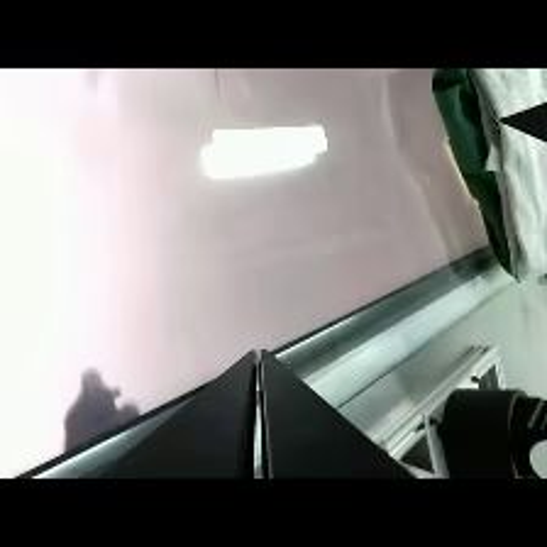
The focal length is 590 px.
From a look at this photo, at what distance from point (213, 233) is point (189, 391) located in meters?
0.129

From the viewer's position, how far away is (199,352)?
45.3 centimetres

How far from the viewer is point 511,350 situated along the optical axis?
888mm

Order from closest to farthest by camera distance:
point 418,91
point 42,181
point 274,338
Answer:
point 42,181 → point 274,338 → point 418,91

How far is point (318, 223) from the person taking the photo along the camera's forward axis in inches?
23.04

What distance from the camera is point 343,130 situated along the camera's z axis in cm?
61.4

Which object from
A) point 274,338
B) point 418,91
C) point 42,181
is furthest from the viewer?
point 418,91

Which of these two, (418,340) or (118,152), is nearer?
(118,152)

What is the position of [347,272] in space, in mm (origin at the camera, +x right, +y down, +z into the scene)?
(97, -11, 613)

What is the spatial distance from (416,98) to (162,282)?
481 millimetres

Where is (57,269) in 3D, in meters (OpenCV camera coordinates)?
(-0.124, -0.008, 0.369)

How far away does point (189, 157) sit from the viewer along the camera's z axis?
17.96 inches

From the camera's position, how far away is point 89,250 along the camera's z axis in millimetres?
389

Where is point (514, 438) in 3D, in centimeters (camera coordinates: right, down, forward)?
(25.6, 15.4, 58.1)

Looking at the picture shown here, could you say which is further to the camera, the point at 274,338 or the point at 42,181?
the point at 274,338

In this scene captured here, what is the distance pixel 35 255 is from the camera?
35.8 cm

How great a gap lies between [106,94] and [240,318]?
204mm

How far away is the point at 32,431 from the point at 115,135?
0.661 feet

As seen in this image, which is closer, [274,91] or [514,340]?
[274,91]

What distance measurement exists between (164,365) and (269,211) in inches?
7.09

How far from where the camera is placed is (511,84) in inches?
29.72

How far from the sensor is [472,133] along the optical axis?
0.762 m

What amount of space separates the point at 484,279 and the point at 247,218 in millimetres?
477
